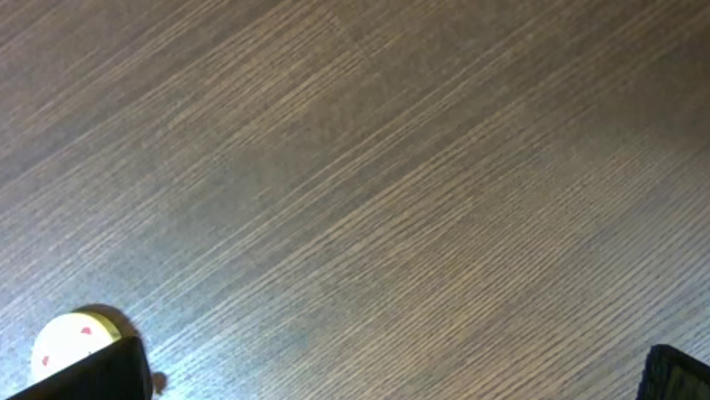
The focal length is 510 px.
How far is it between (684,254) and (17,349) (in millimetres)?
367

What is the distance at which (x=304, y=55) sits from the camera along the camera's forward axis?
0.921ft

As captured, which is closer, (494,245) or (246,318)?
(494,245)

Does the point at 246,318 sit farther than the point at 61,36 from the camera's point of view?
No

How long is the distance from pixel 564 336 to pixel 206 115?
227mm

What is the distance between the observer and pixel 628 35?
0.824 feet

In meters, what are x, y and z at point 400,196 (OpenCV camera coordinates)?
(0.025, -0.002, 0.270)

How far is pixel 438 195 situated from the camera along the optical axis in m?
0.267

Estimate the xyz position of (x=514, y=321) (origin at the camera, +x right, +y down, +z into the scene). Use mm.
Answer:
(83, 63, 259)

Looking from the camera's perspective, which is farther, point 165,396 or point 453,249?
point 165,396

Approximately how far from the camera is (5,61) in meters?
0.311

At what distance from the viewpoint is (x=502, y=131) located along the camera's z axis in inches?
10.30

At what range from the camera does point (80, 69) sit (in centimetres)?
30.3

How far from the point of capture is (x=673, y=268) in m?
0.245

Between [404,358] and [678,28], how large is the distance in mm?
227

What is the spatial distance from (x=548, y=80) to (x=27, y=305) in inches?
12.46

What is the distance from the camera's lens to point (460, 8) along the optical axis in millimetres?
267

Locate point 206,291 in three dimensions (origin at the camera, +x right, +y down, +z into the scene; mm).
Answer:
(-80, 50, 288)

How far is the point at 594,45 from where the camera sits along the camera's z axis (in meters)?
0.254

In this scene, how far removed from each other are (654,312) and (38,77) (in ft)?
1.199

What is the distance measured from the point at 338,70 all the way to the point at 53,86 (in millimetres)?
167
